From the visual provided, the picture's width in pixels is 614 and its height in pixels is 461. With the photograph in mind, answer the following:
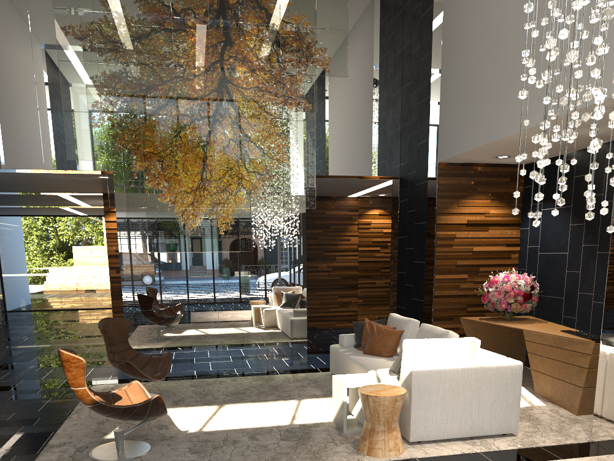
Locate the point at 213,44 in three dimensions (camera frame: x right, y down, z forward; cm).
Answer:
(-118, -226, 741)

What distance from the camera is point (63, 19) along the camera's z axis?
278 inches

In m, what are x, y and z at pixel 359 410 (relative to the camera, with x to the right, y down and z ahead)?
(0.50, 1.67, 4.76)

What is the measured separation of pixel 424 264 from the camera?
7.76 meters

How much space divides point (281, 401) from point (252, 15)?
16.1 feet

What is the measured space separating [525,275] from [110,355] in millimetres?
5611

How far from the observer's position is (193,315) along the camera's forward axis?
8.07 m

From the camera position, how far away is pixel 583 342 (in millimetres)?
5189

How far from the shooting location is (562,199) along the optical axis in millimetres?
2414

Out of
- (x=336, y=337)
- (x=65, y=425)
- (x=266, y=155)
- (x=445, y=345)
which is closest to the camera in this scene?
(x=445, y=345)

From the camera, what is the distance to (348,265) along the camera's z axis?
11637mm

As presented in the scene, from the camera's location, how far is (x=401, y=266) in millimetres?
8629

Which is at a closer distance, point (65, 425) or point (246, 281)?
point (65, 425)

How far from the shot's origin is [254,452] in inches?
160

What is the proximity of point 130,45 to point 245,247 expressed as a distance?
2.77 meters

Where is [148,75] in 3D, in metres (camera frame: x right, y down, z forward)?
(-1.97, -1.86, 7.23)

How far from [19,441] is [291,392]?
2859mm

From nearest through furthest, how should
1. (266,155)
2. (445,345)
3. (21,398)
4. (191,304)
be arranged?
1. (445,345)
2. (21,398)
3. (266,155)
4. (191,304)

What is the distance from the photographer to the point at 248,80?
7.48 meters

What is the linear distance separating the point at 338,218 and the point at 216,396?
6.39 meters

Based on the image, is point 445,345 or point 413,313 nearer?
point 445,345

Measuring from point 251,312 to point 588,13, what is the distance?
18.1 ft
